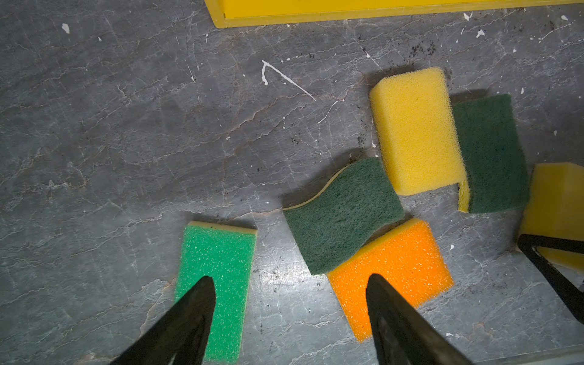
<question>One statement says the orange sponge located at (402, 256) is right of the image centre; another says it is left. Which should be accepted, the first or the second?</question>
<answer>the first</answer>
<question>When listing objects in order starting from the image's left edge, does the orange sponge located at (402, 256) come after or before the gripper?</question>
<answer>after</answer>
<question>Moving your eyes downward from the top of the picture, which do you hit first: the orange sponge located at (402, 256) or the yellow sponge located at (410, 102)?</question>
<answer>the yellow sponge</answer>
